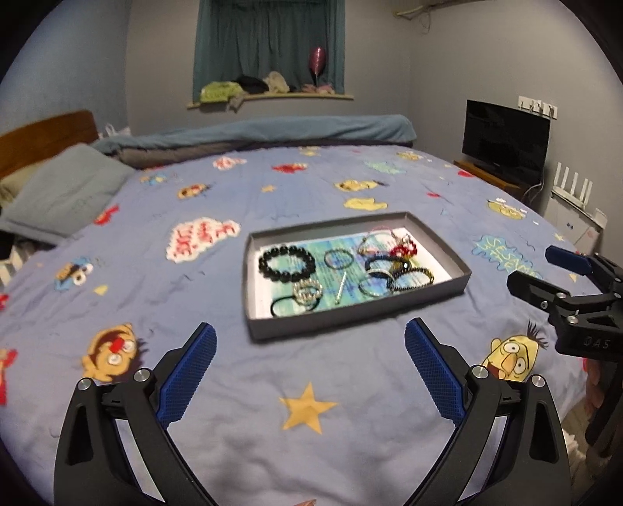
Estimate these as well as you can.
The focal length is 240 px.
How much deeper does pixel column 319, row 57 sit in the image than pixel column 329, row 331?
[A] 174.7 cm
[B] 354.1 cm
A
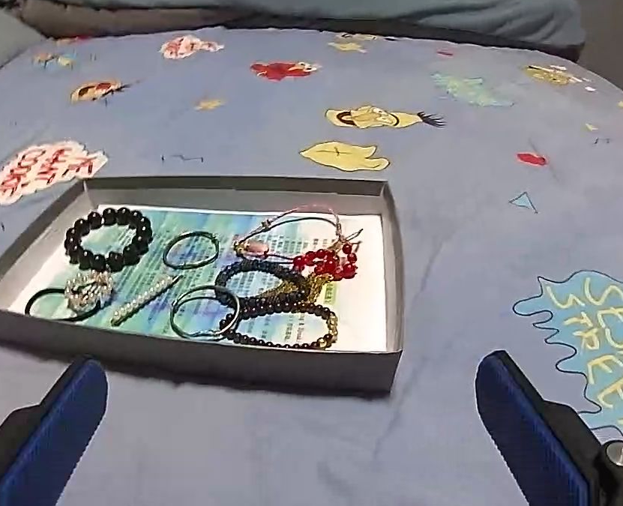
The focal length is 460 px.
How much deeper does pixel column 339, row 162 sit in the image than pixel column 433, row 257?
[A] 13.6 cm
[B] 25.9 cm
A
